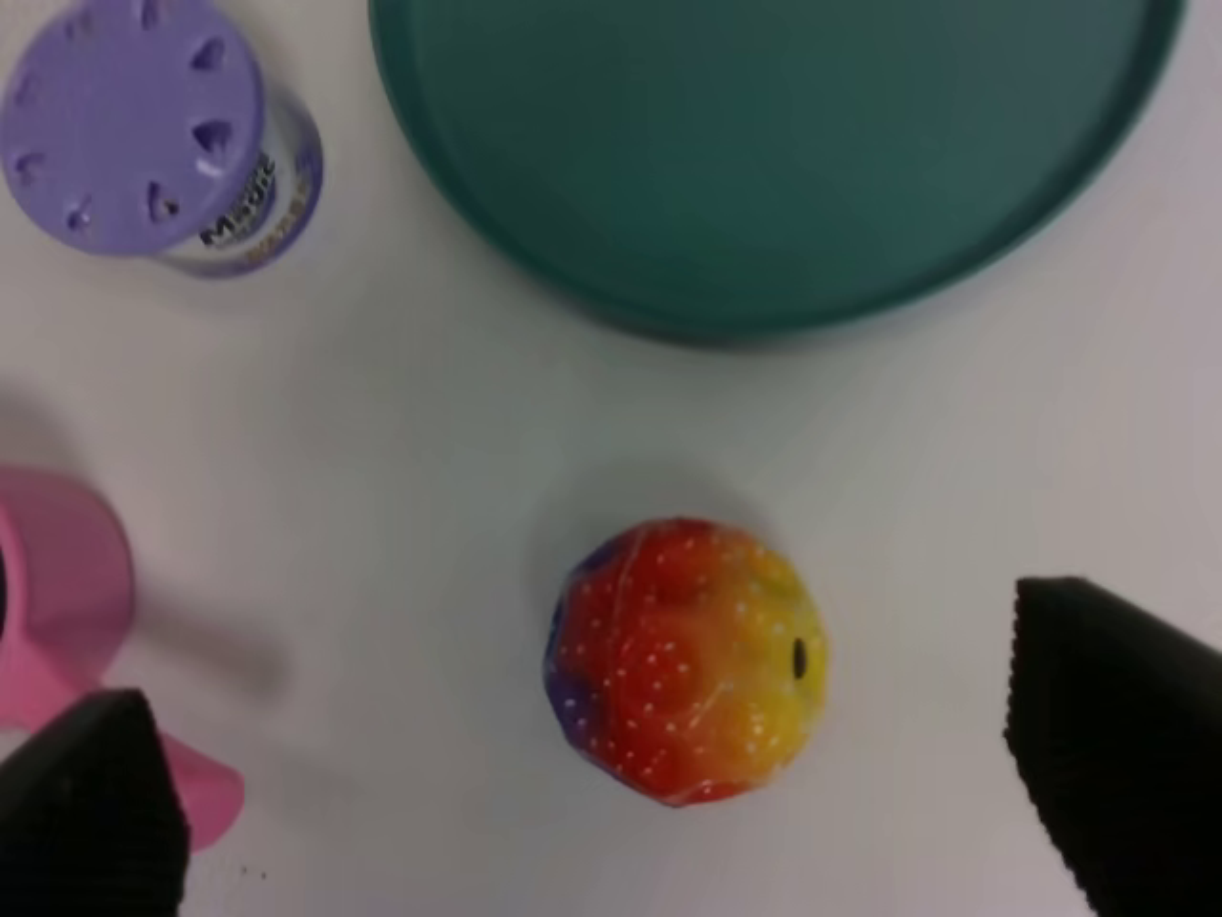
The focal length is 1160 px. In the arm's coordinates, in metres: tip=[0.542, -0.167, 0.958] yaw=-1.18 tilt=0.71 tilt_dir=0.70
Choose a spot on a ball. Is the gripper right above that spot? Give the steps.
Ball: at (688, 658)
Spot straight below the gripper: (772, 769)
Error right in the picture ≈ -0.016 m
Error up in the picture ≈ 0.023 m
Picture right, in the arm's axes = (cos(yaw), sin(yaw)) = (cos(-1.18), sin(-1.18)) = (0.381, -0.925)
Picture up, in the arm's axes = (-sin(yaw), cos(yaw)) = (0.925, 0.381)
Move = error right * picture right + error up * picture up = -0.016 * (0.381, -0.925) + 0.023 * (0.925, 0.381) = (0.015, 0.024) m
New position = tip + move = (0.542, -0.167) + (0.015, 0.024) = (0.557, -0.143) m
Length of the move = sqrt(0.015^2 + 0.024^2) = 0.028 m
Lined up (within 0.02 m)? 0.028 >= 0.02, so no
